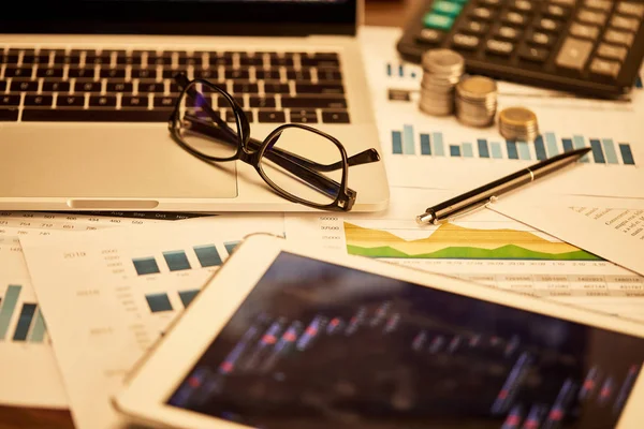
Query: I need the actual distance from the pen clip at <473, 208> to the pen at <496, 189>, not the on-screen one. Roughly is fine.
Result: about 21 millimetres
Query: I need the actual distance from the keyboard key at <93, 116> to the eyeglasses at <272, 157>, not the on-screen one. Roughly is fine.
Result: about 132 millimetres
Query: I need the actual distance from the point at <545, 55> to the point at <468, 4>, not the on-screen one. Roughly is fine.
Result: about 83 millimetres
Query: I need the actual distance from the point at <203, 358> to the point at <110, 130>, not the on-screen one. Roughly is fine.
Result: about 240 millimetres
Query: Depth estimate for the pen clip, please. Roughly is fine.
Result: about 818 millimetres
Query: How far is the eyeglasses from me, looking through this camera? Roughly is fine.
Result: about 825 millimetres
